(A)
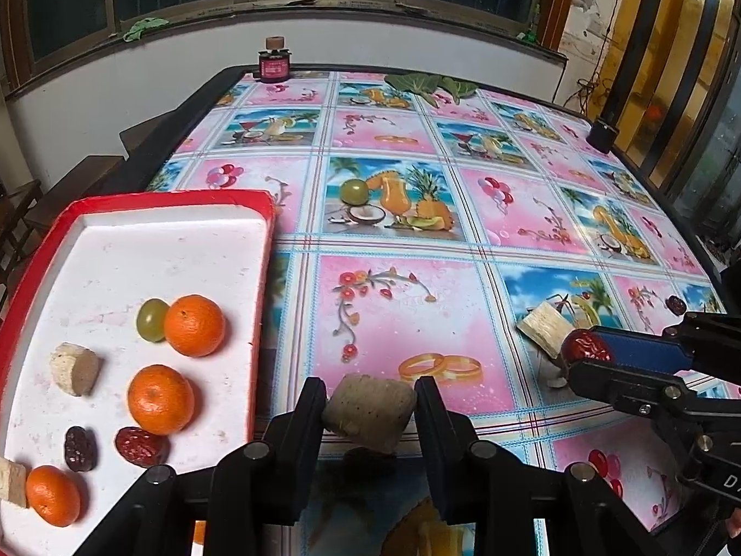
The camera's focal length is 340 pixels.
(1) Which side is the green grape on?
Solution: left
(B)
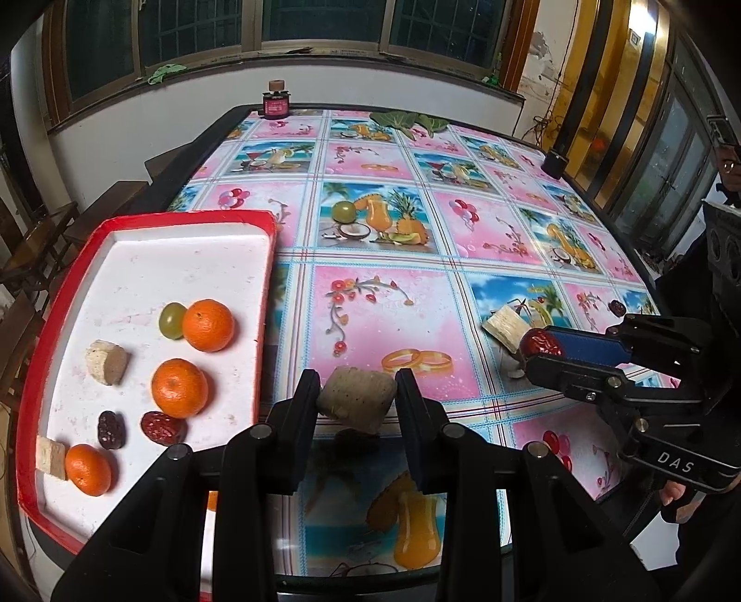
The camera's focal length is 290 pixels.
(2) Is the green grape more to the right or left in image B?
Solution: left
